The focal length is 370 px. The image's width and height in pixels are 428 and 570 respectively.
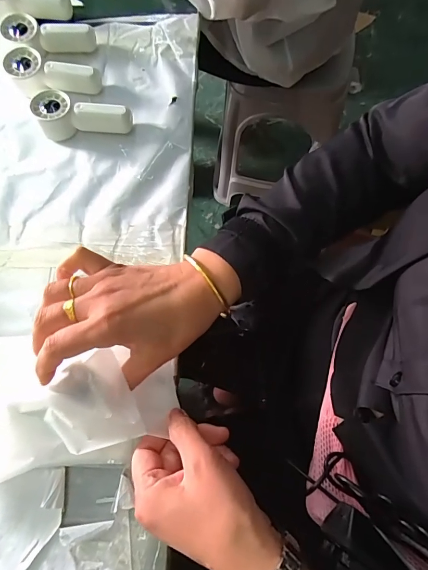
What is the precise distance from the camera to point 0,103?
44.9 centimetres

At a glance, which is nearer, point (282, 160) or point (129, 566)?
point (129, 566)

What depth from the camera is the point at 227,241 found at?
0.993 ft

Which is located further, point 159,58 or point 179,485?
point 159,58

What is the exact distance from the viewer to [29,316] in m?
0.36

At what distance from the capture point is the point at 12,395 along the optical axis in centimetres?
34.4

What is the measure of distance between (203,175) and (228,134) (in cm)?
32.8

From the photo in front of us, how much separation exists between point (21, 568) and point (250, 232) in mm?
329

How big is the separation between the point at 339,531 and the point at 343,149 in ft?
1.01

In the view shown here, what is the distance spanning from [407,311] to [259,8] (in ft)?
1.64

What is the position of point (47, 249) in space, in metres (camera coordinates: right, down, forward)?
(-0.177, -0.037, 0.390)

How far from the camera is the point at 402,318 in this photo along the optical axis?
0.23m

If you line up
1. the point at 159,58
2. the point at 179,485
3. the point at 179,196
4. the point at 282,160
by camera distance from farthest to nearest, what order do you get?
the point at 282,160 → the point at 159,58 → the point at 179,196 → the point at 179,485

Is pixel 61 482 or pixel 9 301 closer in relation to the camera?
pixel 61 482

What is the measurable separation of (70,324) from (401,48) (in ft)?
5.67

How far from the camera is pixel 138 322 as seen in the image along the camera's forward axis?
0.885ft

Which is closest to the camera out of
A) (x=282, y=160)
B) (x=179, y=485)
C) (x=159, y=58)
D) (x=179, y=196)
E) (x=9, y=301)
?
(x=179, y=485)

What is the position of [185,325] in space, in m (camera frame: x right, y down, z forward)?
(-0.022, 0.031, 0.285)

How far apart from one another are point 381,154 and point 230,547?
1.031 ft

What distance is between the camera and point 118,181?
416 millimetres

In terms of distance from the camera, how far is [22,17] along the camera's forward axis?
45.3 centimetres

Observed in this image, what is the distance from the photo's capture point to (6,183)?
415 millimetres

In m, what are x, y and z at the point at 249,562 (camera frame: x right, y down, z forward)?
(0.022, 0.171, 0.228)
